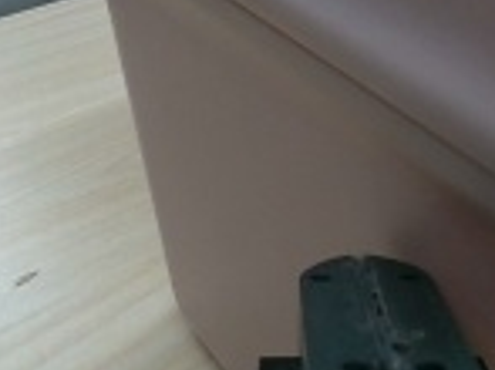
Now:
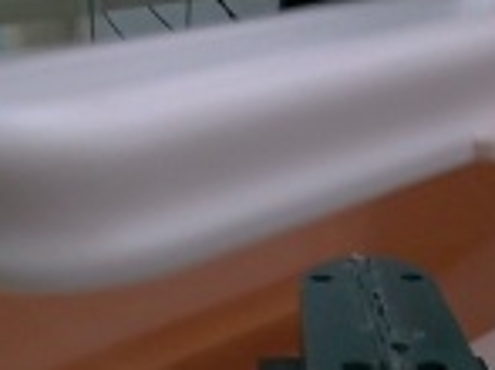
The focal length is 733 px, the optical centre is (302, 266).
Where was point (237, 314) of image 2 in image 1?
hidden
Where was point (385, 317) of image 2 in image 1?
on the gripper
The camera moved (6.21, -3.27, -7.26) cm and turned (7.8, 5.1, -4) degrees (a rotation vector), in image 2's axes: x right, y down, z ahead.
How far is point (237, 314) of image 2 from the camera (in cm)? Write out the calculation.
Same point in image 1: hidden, so can't triangulate
Depth by eye: about 36.3 cm
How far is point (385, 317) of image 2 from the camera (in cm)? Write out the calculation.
Same point in image 1: it moves with the camera, so can't triangulate
Depth by eye: about 9.5 cm
